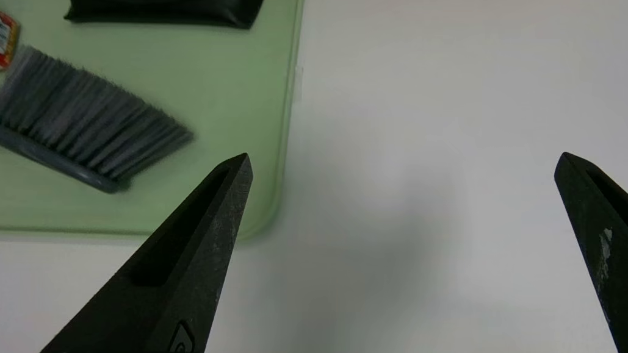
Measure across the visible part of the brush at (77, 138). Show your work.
Actual span ≈ 6.4 cm
Edge pixels: (63, 172), (103, 79)
Span in pixels = √((103 - 63)² + (172 - 79)²) = 101 px
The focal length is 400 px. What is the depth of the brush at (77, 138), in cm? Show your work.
Distance from the camera = focal length × actual span / span in pixels = 400 × 6.4 / 101 = 25.3 cm
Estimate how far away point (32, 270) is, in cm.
27.6
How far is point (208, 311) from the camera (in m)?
0.086
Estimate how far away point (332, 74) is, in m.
0.301
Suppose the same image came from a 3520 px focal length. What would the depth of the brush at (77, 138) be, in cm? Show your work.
Distance from the camera = focal length × actual span / span in pixels = 3520 × 6.4 / 101 = 223.0 cm
